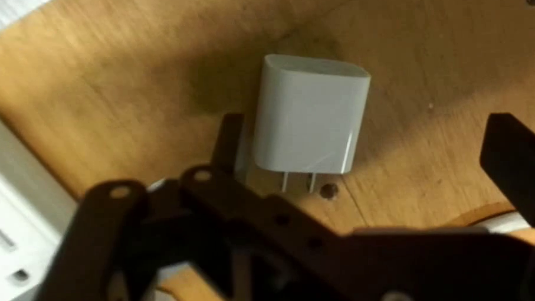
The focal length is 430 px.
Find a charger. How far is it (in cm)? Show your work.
Position in the image: (314, 89)
Endpoints: (256, 119), (358, 132)
Size in pixels = √((358 − 256)² + (132 − 119)²) = 103 px
Physical size ≈ 4.0 cm
Distance from the camera = focal length × physical size ÷ size in pixels = 430 × 4.0 ÷ 103 = 16.7 cm
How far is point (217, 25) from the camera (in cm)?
18.0
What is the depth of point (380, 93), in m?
0.206
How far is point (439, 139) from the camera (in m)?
0.222
